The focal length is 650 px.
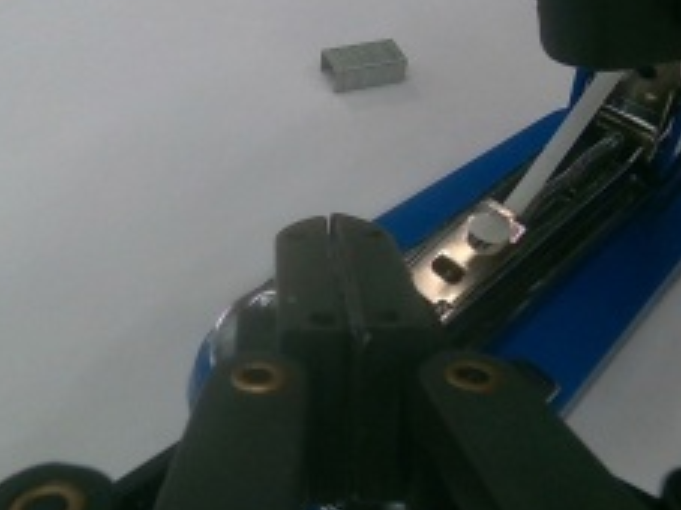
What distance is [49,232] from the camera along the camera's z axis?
0.15 metres

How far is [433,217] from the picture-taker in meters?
0.15

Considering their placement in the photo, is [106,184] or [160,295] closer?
[160,295]

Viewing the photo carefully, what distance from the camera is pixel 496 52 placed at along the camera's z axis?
0.22 m

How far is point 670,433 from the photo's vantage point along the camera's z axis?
13.7 cm

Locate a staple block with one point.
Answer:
[364,64]

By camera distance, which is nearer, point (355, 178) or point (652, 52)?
point (652, 52)

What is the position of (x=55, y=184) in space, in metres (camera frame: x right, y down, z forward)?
(-0.076, -0.019, 0.165)

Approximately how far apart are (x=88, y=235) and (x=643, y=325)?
0.13m

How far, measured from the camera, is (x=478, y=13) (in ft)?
0.78

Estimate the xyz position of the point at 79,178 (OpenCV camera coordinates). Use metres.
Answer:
(-0.070, -0.021, 0.168)

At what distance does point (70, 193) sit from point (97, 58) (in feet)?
0.20

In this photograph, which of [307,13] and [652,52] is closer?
[652,52]

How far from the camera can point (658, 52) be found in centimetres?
9.7

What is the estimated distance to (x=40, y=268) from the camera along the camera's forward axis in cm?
14.8

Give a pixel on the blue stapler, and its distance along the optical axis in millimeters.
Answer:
[589,247], 141 millimeters

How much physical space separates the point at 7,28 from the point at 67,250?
107 millimetres

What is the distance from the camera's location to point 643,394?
14.2 centimetres
